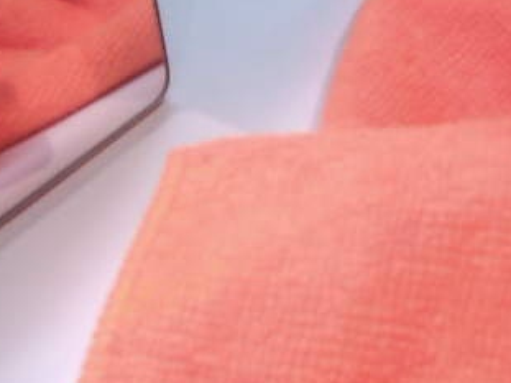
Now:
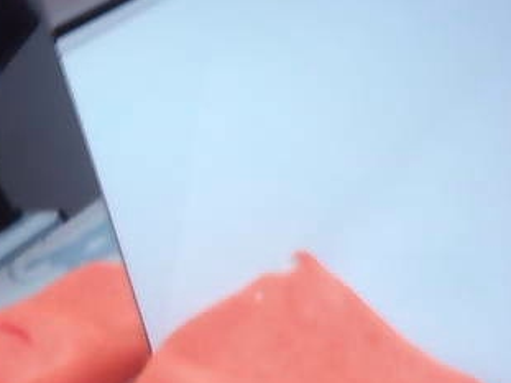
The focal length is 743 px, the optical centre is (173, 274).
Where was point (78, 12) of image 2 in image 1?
out of view
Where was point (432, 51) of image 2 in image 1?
out of view
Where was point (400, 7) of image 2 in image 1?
out of view
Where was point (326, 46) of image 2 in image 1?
out of view
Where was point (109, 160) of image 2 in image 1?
out of view
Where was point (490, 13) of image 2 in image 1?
out of view
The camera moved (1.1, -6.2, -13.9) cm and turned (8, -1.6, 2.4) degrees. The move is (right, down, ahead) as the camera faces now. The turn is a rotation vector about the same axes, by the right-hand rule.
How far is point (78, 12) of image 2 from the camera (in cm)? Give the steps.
Same point in image 1: out of view, so can't triangulate
Depth by eye ≈ 54.1 cm
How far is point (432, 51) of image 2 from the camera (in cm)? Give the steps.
Same point in image 1: out of view, so can't triangulate
Depth by eye ≈ 53.0 cm
